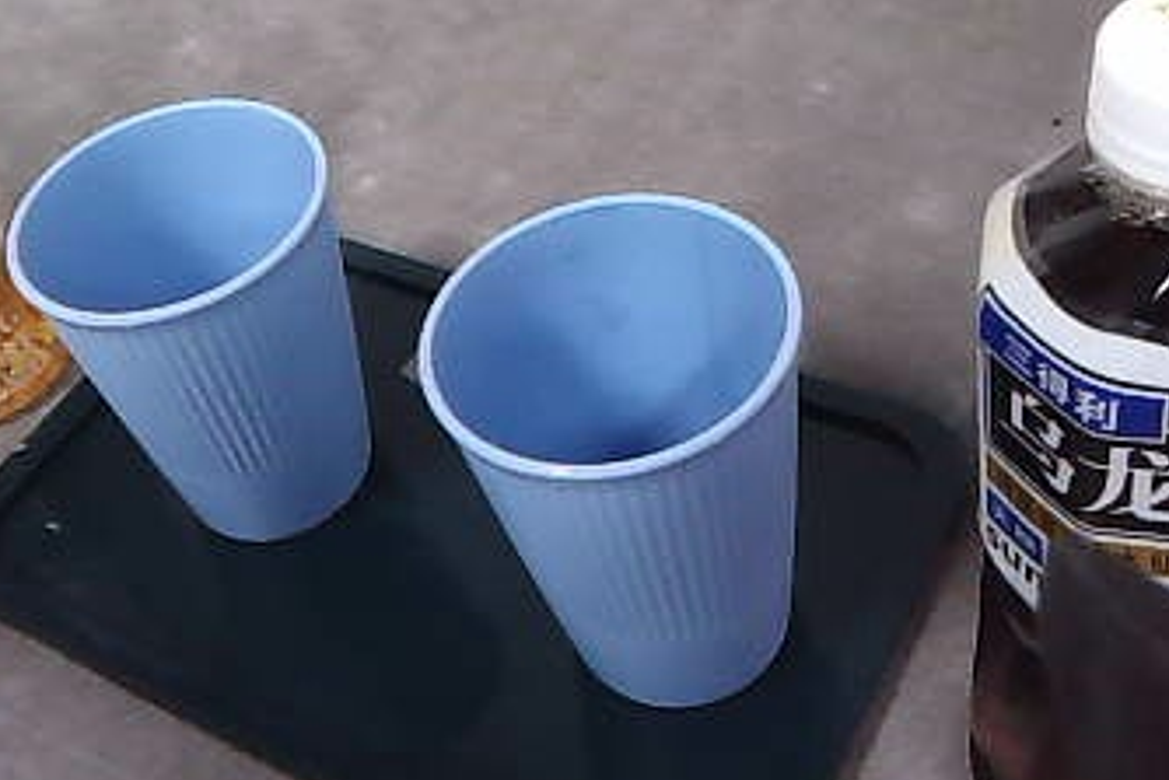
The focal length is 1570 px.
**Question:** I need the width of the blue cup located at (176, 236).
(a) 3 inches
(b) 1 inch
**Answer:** a

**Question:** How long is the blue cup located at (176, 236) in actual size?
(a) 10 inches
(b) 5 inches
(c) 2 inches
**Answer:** b

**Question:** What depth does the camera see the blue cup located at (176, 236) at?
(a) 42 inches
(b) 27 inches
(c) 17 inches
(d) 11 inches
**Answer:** c

